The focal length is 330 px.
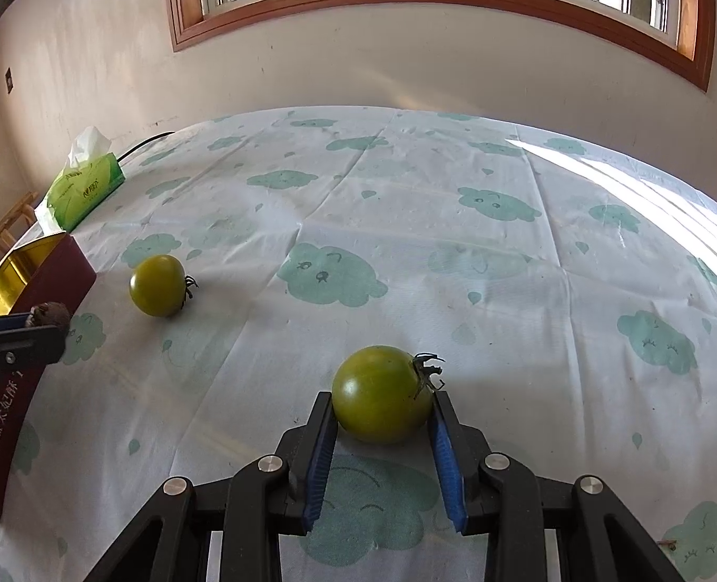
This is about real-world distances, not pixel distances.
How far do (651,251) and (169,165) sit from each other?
558 millimetres

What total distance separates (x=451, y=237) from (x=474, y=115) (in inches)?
26.60

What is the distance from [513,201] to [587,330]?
131 millimetres

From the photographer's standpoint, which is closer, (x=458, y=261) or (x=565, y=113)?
(x=458, y=261)

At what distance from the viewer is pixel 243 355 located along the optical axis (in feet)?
0.489

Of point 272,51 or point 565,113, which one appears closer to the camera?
point 565,113

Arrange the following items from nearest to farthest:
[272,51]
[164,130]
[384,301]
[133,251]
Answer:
[384,301], [133,251], [272,51], [164,130]

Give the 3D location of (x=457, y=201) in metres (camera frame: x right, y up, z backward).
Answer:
(0.074, 0.069, -0.231)

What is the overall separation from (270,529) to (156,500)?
1.21 inches

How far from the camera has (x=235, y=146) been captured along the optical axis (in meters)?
0.375

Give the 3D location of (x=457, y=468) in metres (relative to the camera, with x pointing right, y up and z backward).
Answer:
(0.025, -0.045, -0.071)

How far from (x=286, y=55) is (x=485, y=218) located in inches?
32.20

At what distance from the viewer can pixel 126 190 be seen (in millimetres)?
349

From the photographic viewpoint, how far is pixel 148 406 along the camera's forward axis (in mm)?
131

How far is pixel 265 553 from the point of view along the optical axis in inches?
1.79

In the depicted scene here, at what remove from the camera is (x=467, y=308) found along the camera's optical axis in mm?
158

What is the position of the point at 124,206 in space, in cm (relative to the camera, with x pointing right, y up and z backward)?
(-28.6, 11.0, -31.0)

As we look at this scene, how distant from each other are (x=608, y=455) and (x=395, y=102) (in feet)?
2.770

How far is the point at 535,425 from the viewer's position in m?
0.111

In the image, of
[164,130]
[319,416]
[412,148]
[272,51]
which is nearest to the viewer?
[319,416]

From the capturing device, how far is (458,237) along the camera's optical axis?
200 mm

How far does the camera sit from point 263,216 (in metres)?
0.236

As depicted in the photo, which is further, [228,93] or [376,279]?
[228,93]
